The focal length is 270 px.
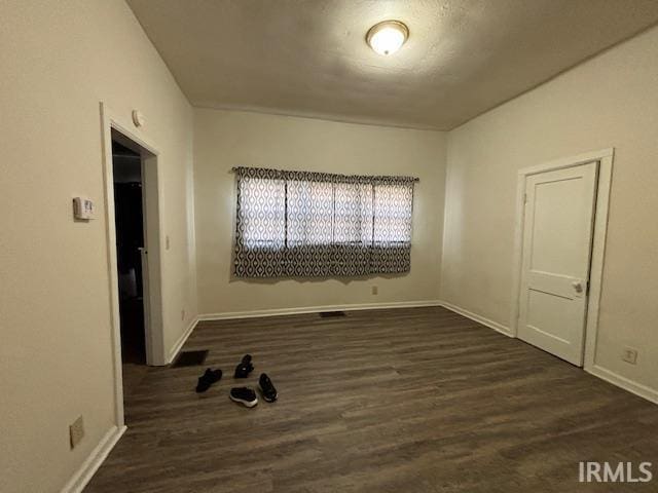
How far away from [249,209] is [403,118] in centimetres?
252

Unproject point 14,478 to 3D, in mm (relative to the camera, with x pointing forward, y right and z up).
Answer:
(979, -1147, -847)

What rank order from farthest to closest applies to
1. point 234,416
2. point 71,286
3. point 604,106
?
point 604,106 > point 234,416 > point 71,286

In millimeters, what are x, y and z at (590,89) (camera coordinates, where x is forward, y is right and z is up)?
(2391, 2334, 1399)

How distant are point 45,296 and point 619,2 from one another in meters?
3.69

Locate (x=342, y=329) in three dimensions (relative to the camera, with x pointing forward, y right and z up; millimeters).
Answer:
(3383, 175, -1045)

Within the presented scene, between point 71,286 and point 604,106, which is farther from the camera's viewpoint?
point 604,106

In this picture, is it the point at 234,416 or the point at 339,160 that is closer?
the point at 234,416

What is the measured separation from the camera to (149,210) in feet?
7.63

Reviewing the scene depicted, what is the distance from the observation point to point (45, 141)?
3.67ft

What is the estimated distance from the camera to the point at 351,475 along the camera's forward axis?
1391mm

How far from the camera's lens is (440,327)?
3492mm

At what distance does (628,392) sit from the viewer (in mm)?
2117

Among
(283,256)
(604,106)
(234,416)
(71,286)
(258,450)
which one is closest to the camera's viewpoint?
(71,286)

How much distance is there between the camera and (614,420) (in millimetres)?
1817

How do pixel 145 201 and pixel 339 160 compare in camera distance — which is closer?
pixel 145 201

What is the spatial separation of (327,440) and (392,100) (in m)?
3.46

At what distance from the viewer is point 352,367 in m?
2.48

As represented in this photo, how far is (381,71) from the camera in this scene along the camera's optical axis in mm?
2627

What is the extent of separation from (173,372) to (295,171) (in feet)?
8.97

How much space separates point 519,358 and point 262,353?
2574mm

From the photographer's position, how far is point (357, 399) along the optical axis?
2.01 meters

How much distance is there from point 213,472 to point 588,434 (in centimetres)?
225
